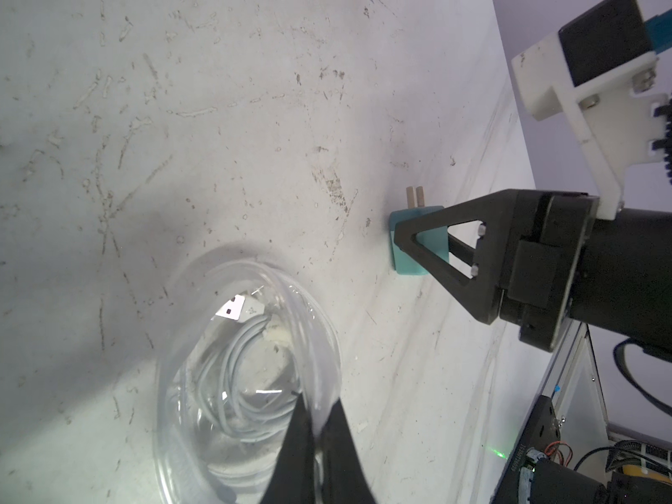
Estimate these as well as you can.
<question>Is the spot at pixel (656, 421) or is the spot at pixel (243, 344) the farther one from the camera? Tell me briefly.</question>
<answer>My answer is the spot at pixel (656, 421).</answer>
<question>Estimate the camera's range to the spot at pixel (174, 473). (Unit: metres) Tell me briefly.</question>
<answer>Maybe 0.126 metres.</answer>
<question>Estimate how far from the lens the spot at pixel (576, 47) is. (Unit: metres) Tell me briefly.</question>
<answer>0.136 metres, roughly.</answer>
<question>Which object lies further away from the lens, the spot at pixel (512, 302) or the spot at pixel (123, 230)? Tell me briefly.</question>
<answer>the spot at pixel (512, 302)</answer>
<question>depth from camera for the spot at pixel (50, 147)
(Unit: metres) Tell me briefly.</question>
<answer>About 0.106 metres from the camera.</answer>
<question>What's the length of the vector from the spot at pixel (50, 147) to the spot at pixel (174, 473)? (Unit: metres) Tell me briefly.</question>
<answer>The distance is about 0.140 metres.</answer>
